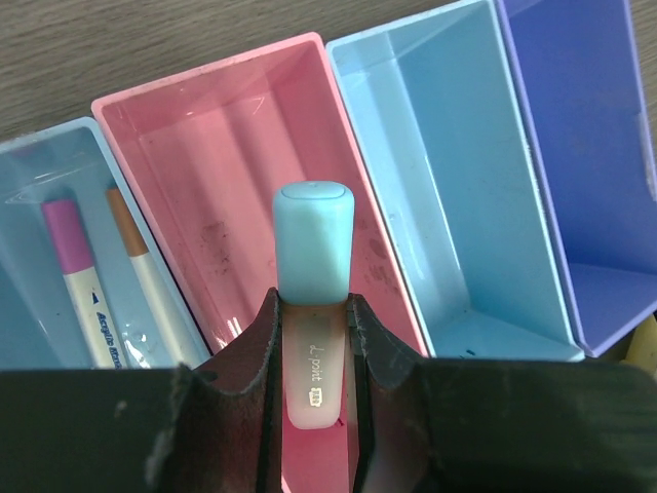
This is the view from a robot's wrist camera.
the spot at pixel (365, 404) range from camera: 83 mm
the spot at pixel (77, 460)/the spot at pixel (443, 23) closer to camera: the spot at pixel (77, 460)
camera distance the spot at pixel (480, 329) minus the spot at pixel (399, 297): 75 mm
point-to-point distance the spot at pixel (336, 349)–the spot at pixel (399, 297): 36 mm
lens-to-spot at pixel (336, 349) distance: 138 mm
camera range to the spot at pixel (281, 153): 201 mm
the spot at pixel (281, 153) distance from the spot at pixel (77, 460): 182 mm
